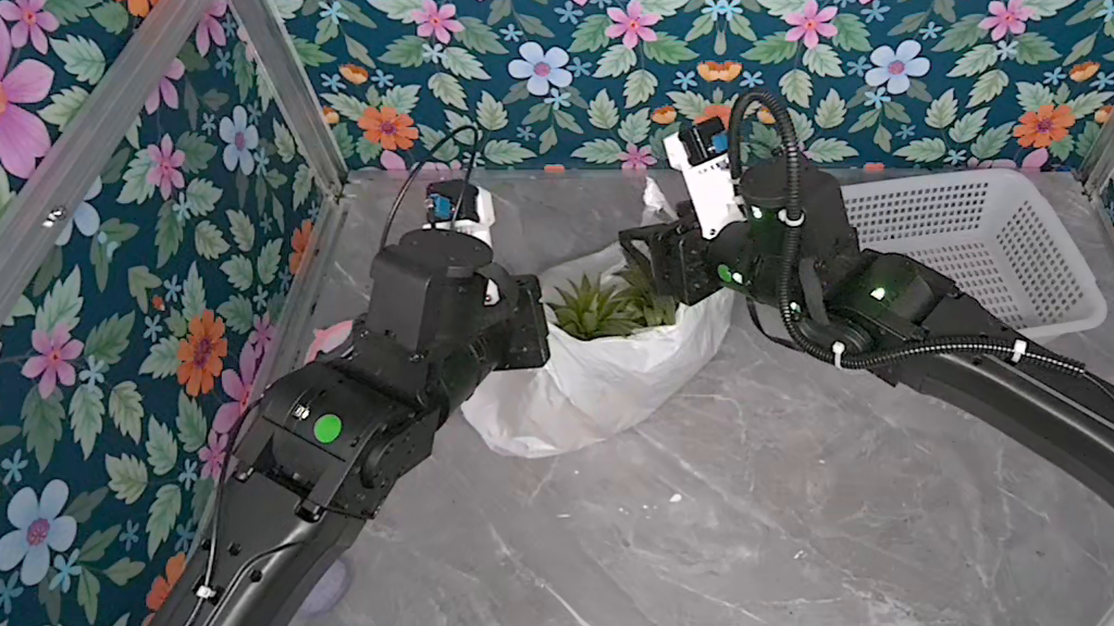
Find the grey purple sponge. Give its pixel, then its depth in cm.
(332, 588), 82.2 cm
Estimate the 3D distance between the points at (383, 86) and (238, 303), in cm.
35.5
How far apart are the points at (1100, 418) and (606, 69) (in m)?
0.815
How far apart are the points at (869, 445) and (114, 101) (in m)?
0.872
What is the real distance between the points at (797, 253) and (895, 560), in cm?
47.1
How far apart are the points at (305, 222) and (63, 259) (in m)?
0.465
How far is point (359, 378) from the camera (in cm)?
48.4
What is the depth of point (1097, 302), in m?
0.956
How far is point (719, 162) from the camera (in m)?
0.631
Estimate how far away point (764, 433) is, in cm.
95.8
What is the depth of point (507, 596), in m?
0.847
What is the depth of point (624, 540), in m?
0.878
